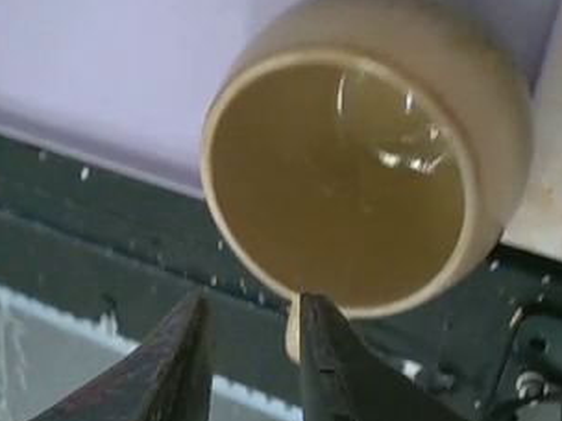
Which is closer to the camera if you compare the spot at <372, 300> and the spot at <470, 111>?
spot at <470, 111>
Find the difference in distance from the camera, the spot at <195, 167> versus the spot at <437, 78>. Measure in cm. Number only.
14.7
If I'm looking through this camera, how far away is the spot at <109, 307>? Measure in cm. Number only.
39.2
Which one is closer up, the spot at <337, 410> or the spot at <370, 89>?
spot at <337, 410>
